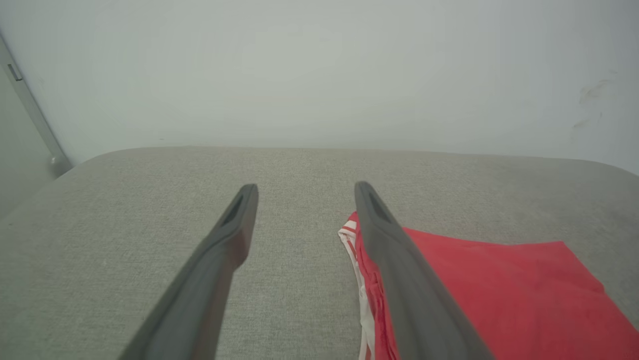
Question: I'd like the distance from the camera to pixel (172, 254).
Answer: Approx. 23.9cm

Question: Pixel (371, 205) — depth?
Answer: Approx. 9.0cm

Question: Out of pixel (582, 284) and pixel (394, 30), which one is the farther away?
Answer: Pixel (394, 30)

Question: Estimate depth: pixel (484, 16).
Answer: Approx. 50.8cm

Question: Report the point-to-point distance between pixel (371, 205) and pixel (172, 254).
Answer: Approx. 23.2cm

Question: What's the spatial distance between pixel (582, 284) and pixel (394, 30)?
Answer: Approx. 51.1cm

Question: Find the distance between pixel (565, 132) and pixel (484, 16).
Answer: Approx. 43.5cm

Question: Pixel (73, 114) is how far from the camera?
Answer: Approx. 58.2cm

